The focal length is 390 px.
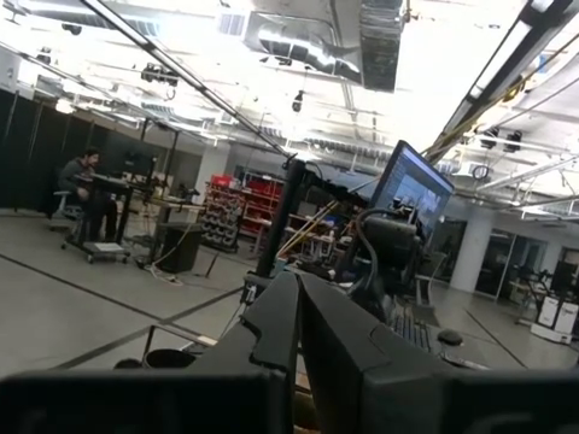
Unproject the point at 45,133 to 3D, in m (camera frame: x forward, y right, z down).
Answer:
(4.706, -3.088, -1.060)

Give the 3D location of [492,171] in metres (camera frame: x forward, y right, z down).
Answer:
(5.049, 2.528, -0.565)

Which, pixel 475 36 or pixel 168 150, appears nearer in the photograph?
pixel 475 36

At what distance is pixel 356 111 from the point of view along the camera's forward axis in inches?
201.35

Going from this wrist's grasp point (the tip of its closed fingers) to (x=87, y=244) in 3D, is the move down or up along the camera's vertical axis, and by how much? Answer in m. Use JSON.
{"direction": "down", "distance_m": 0.267}

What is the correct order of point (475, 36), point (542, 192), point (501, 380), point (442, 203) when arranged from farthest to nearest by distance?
1. point (542, 192)
2. point (475, 36)
3. point (442, 203)
4. point (501, 380)

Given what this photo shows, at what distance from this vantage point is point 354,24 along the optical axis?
10.718 feet

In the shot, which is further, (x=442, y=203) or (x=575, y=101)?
(x=575, y=101)

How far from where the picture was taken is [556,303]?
16.499 ft

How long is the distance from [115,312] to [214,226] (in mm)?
2607

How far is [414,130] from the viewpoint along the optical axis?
5.058 m

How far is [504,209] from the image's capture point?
516.6 cm

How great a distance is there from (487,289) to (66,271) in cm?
493.0

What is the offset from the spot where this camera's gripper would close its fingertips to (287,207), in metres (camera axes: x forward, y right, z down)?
(1.102, -0.011, -0.048)

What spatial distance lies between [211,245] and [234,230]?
38.1cm

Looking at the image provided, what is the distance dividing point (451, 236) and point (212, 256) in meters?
3.164

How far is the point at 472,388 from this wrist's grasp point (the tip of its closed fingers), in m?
0.076

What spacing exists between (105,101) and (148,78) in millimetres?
701

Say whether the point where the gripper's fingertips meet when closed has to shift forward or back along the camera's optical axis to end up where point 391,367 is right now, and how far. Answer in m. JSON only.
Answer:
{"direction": "back", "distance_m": 0.051}

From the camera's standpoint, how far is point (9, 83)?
448.1 centimetres

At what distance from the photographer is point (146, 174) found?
13.714ft

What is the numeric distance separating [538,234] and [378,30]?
3641mm

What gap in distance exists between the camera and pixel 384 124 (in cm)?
512.0

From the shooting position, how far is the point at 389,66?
11.460 ft

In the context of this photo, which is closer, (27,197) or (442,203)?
(442,203)

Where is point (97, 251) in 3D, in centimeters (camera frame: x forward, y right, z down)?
(377.4, -193.1, 34.4)

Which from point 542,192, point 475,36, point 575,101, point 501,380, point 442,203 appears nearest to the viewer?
point 501,380
